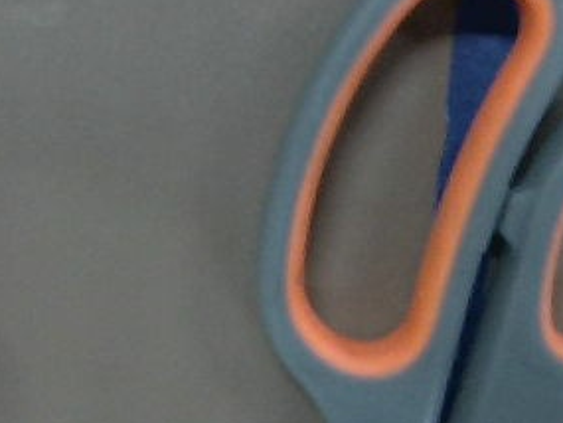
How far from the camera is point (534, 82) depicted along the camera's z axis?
133 millimetres

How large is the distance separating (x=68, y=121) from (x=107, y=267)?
2.4 cm

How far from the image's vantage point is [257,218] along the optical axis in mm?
147

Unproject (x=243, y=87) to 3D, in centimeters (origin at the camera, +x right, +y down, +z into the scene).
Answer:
(-0.6, -1.9, 14.3)

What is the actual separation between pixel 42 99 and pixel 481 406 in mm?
84

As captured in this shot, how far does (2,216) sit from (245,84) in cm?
4.4

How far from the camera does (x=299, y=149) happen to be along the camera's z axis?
14.2 centimetres

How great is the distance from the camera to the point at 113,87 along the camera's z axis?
14.3 cm

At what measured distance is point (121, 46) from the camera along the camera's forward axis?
142mm

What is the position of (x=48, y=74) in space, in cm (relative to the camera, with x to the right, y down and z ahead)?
(-3.6, -2.1, 14.3)

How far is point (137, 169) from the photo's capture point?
14.6 cm

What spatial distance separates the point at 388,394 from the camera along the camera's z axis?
145 millimetres

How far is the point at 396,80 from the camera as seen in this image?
0.471 ft

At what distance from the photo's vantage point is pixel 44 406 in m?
0.153

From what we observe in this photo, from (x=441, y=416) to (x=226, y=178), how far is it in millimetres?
52

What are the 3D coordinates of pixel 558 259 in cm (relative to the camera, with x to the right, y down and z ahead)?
(4.5, 0.8, 15.0)

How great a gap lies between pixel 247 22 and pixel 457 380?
2.60 inches

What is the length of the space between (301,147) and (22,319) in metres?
0.053
